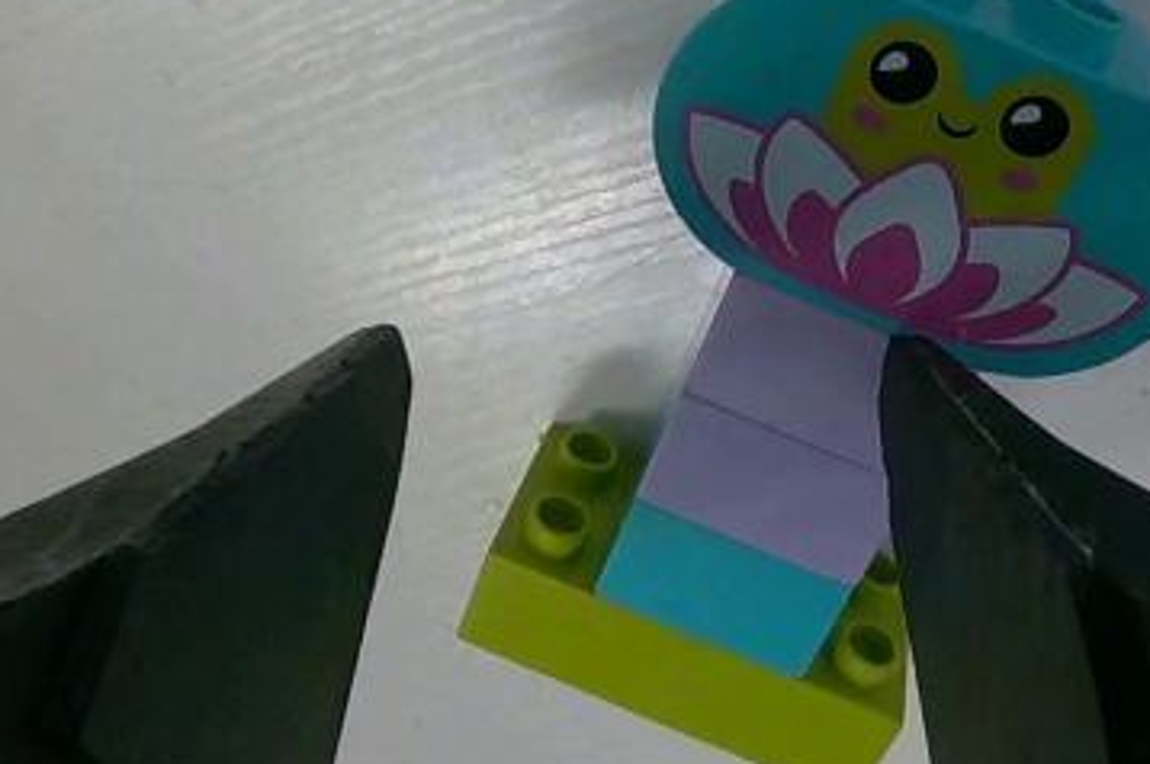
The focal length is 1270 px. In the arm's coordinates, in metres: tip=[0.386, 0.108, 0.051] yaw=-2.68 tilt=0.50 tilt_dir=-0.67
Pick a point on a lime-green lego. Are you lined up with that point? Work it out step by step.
Lime-green lego: at (827, 727)
Spot straight below the gripper: (707, 231)
Offset right in the image: about 0.023 m
Offset up in the image: about -0.063 m
Image right, in the arm's axes = (cos(yaw), sin(yaw)) = (cos(-2.68), sin(-2.68)) = (-0.895, -0.445)
Image up, in the arm's axes = (-sin(yaw), cos(yaw)) = (0.445, -0.895)
Move = offset right * image right + offset up * image up = 0.023 * (-0.895, -0.445) + (-0.063) * (0.445, -0.895) = (-0.049, 0.046) m
Goal = tip + move = (0.386, 0.108) + (-0.049, 0.046) = (0.337, 0.154) m
Length of the move = sqrt((-0.049)^2 + 0.046^2) = 0.067 m
Lined up (within 0.02 m)? 0.067 >= 0.02, so no
